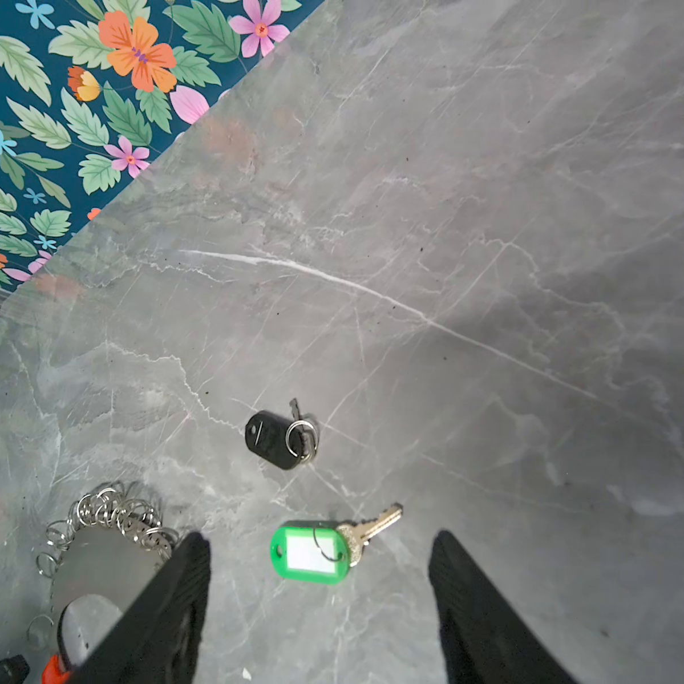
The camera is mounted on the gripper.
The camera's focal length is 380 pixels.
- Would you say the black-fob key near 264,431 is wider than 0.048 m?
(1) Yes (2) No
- 2
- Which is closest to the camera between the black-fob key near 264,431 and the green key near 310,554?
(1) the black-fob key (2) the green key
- 2
